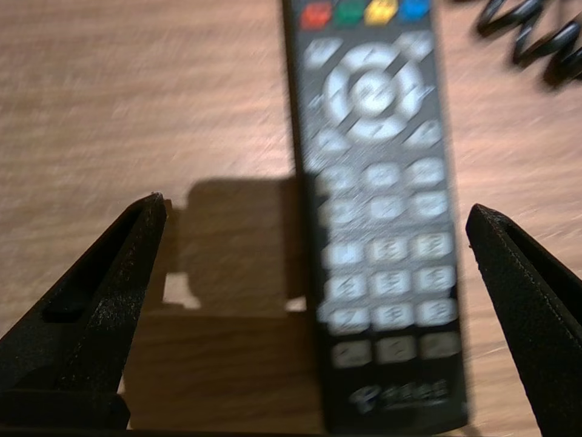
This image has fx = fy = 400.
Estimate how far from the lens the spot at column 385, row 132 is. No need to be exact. ~5 inches
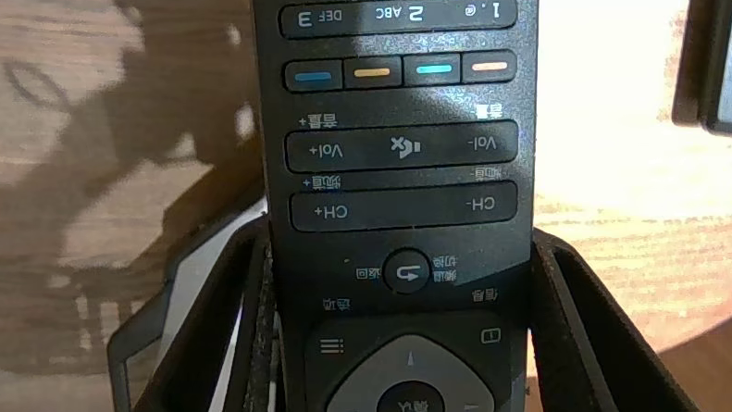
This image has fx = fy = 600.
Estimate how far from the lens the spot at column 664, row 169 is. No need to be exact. ~8 inches
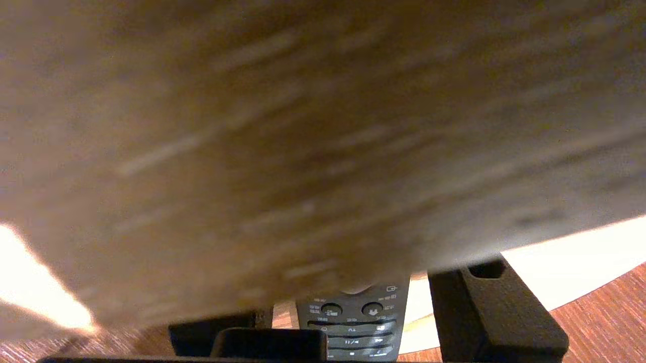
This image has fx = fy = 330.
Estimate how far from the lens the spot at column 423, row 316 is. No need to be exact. ~7 inches
